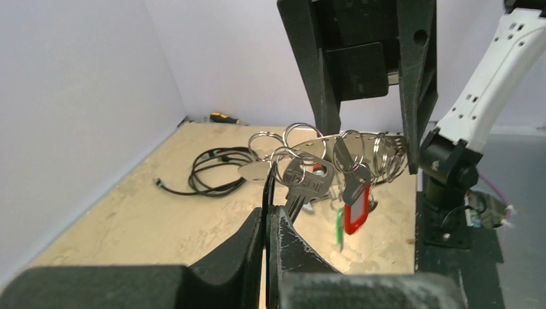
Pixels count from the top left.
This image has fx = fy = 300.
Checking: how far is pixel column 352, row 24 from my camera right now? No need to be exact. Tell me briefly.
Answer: In this image, the depth of pixel column 352, row 24 is roughly 20 cm.
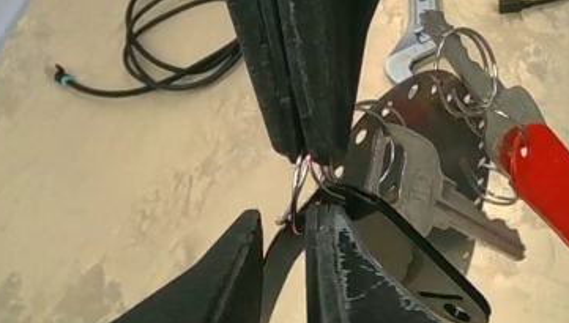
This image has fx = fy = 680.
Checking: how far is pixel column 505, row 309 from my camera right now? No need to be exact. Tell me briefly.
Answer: In this image, the depth of pixel column 505, row 309 is roughly 45 cm.
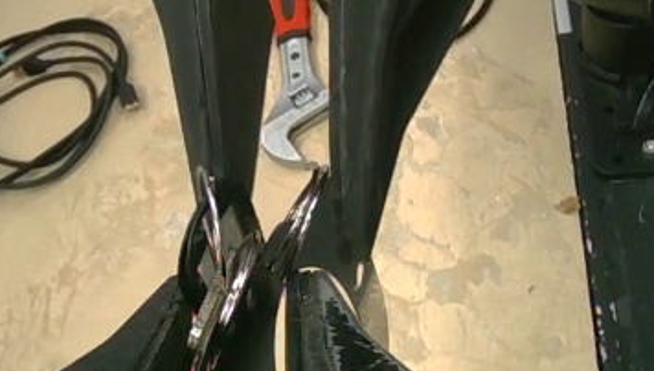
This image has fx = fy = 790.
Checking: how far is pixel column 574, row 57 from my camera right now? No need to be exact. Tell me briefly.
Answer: In this image, the depth of pixel column 574, row 57 is roughly 57 cm.
